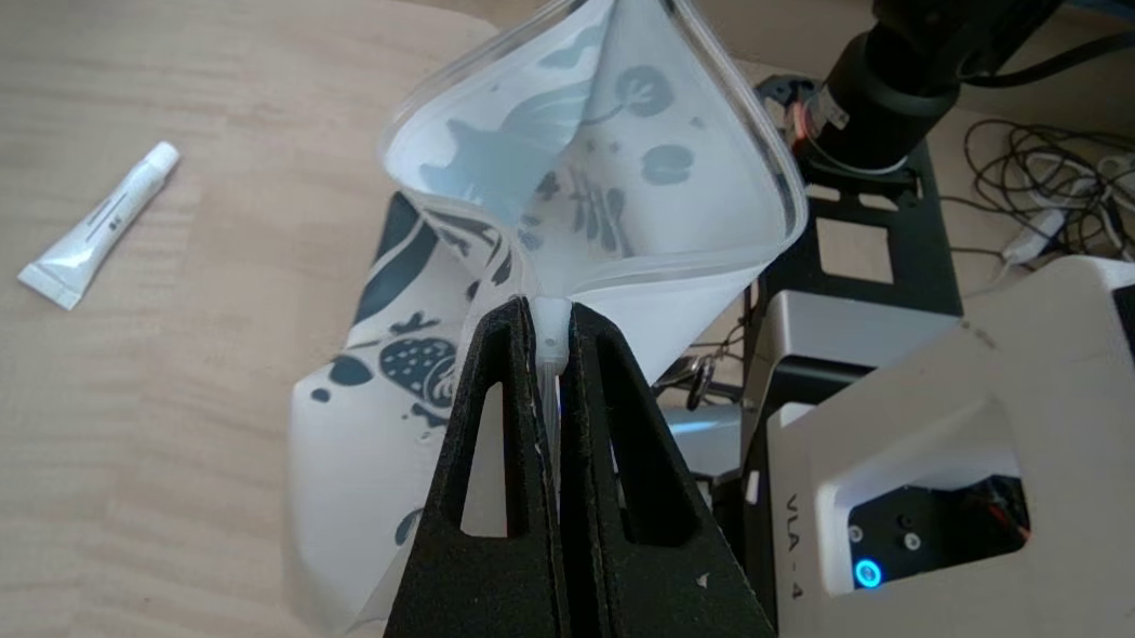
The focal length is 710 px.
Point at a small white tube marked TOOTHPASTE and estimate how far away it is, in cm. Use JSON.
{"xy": [57, 275], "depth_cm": 24.7}
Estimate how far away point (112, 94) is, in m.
0.292
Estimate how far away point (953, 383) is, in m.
0.303
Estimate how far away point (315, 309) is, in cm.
26.5
